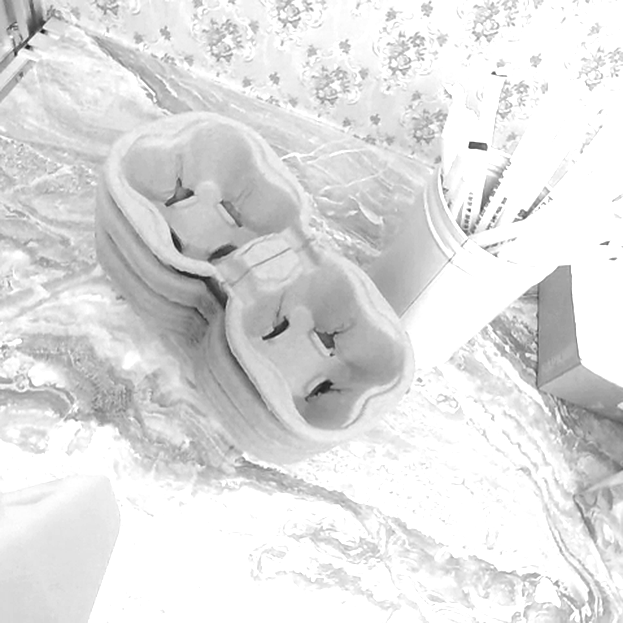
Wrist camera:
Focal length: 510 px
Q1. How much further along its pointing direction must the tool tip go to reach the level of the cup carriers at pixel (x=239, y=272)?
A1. 7.7 inches

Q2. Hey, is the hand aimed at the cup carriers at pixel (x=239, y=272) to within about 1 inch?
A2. No

